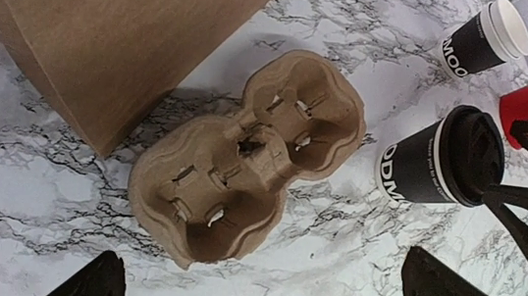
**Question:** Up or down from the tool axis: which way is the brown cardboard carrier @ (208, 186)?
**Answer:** down

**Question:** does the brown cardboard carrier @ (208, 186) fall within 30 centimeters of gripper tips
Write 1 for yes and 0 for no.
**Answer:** 1

